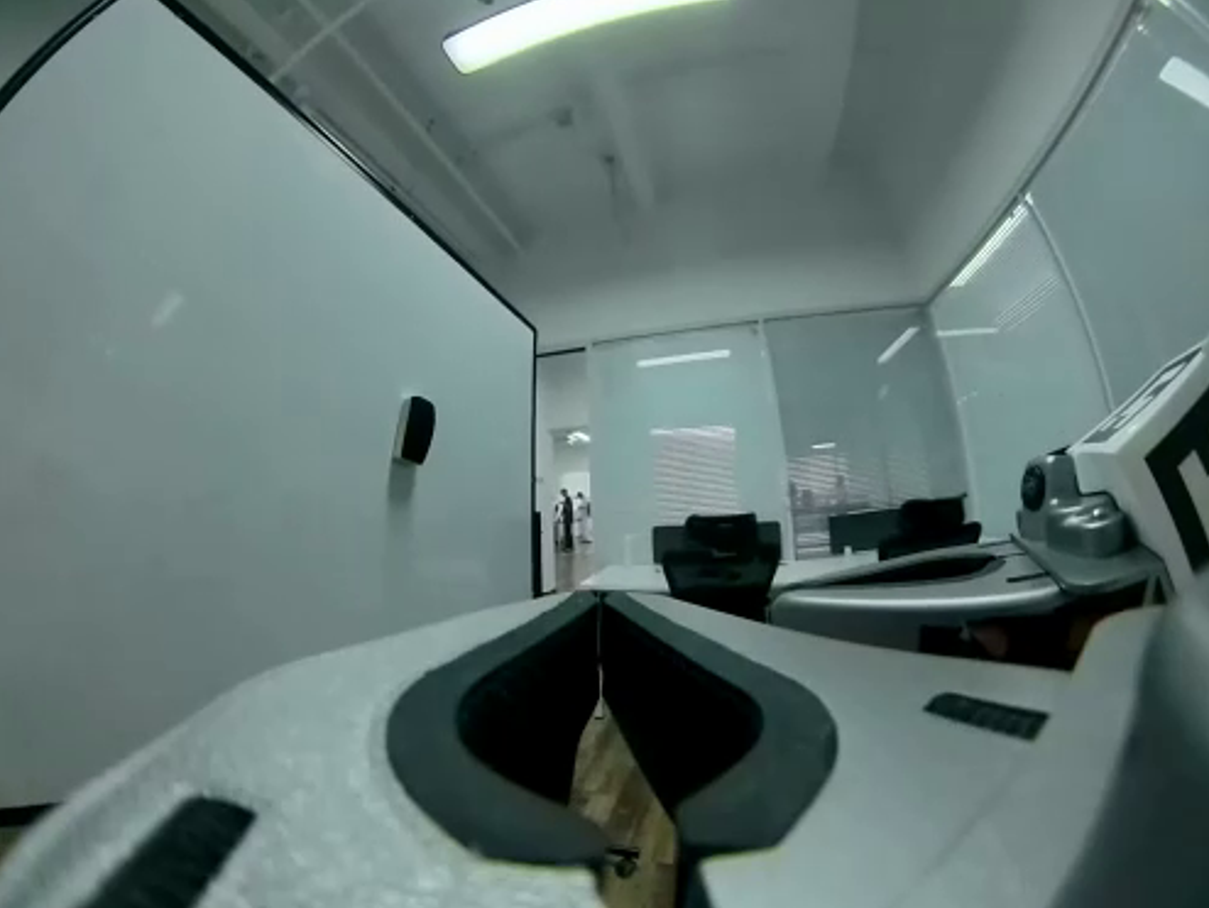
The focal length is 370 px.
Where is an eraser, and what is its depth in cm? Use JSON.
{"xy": [414, 429], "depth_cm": 56.7}
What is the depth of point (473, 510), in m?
0.742
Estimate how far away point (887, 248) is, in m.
2.207
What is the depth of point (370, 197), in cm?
53.4
